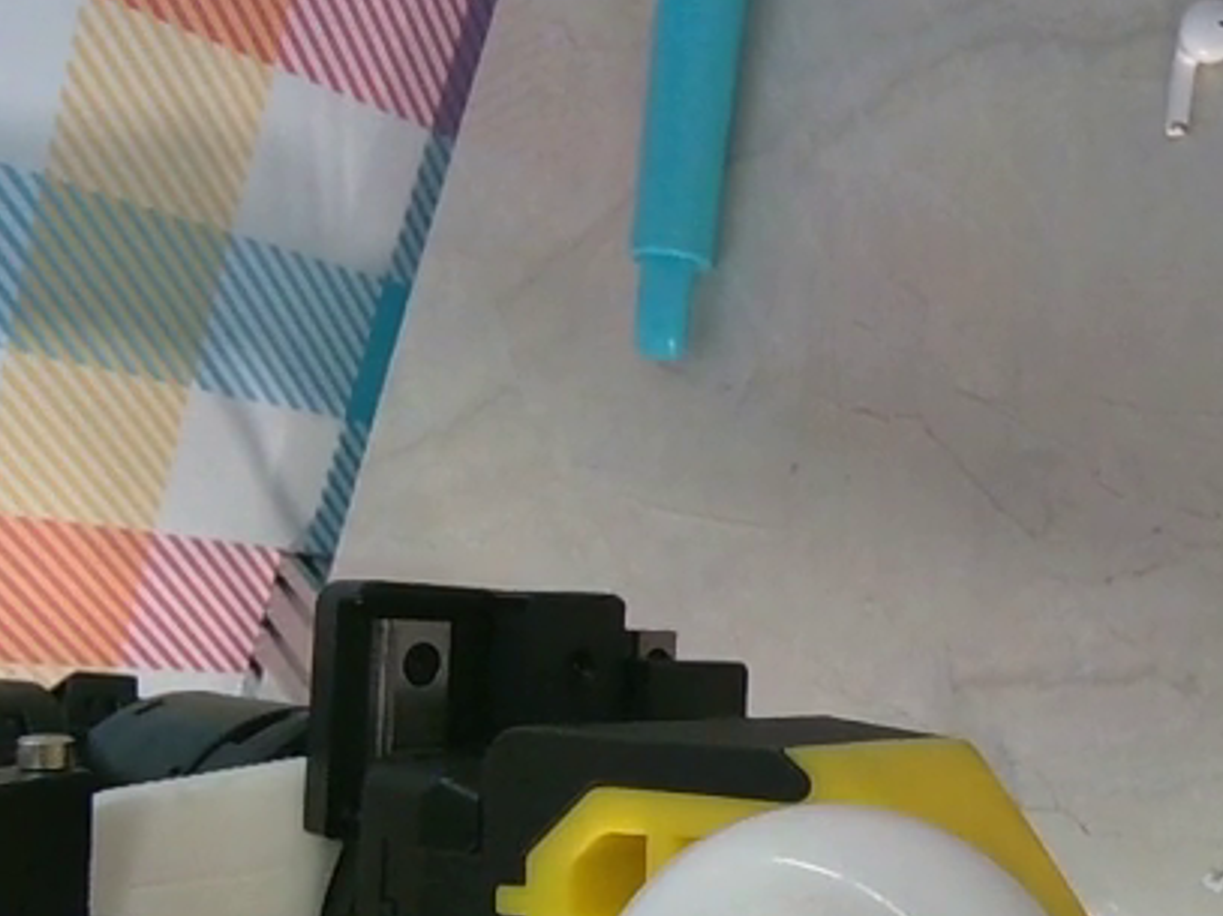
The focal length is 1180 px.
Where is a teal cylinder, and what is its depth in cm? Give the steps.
Location: (695, 91)
Opposite edges: (644, 112), (730, 123)
Size in the image = sqrt((730 - 644)^2 + (123 - 112)^2) = 87 px
True size ≈ 3.2 cm
Distance from the camera = focal length * true size / size in the image = 1180 * 3.2 / 87 = 43.4 cm
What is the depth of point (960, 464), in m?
0.359
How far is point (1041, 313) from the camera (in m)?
0.342
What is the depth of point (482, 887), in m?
0.136
